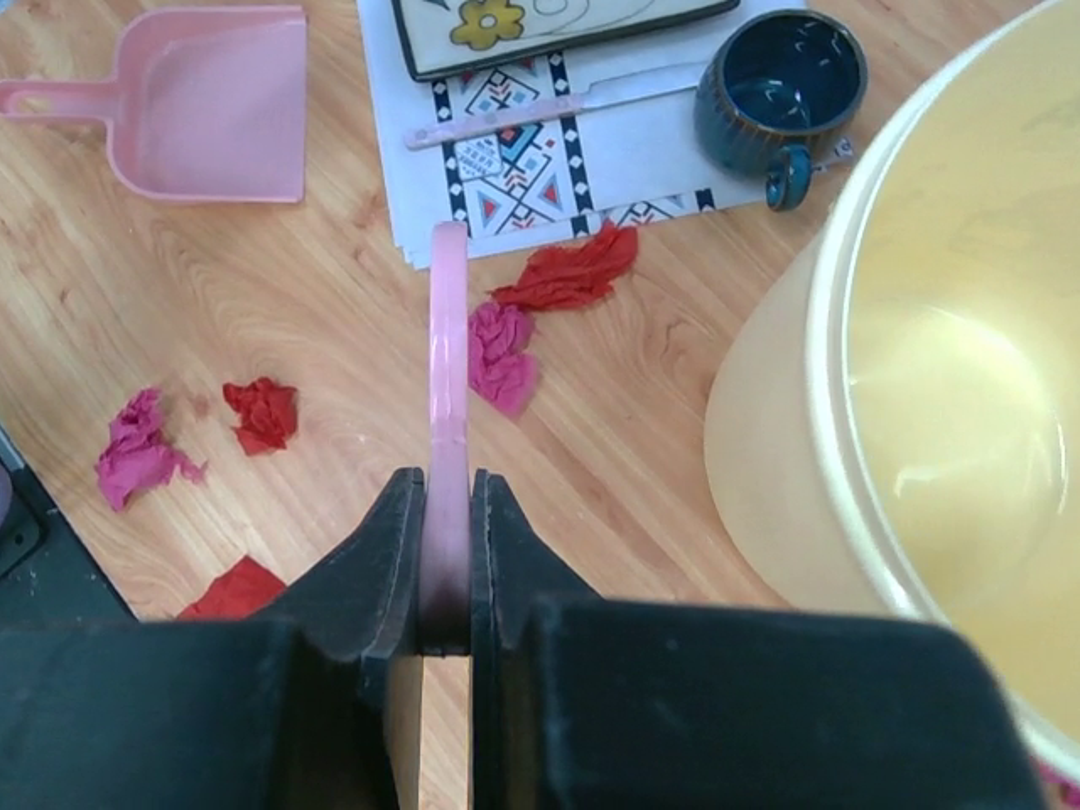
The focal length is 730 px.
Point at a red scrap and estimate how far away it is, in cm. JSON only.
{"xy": [569, 274], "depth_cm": 43.5}
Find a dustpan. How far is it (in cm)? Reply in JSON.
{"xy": [196, 105], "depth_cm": 50.1}
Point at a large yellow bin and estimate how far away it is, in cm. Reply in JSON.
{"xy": [937, 414], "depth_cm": 40.1}
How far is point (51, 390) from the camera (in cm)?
48.3
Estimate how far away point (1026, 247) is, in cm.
34.9
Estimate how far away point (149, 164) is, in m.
0.502
